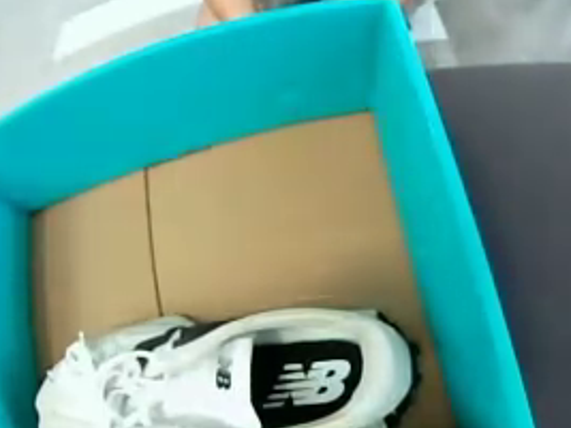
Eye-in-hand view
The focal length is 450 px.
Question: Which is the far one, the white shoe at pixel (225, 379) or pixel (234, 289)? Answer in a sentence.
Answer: Ranking the white shoe at pixel (225, 379) and pixel (234, 289) by depth, the farther comes out as pixel (234, 289).

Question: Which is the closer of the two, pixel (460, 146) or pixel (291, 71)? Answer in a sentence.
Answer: Checking pixel (460, 146) against pixel (291, 71), the one with less depth is pixel (291, 71).

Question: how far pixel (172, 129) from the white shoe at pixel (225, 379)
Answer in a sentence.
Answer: The Euclidean distance from pixel (172, 129) to the white shoe at pixel (225, 379) measures 8.4 inches.

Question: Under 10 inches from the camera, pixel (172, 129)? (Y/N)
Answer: N.

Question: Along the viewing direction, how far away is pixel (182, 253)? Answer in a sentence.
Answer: Judging by eye, pixel (182, 253) is 14.7 inches from the camera.

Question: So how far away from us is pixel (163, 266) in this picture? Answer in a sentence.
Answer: The camera sees pixel (163, 266) at a depth of 14.6 inches.

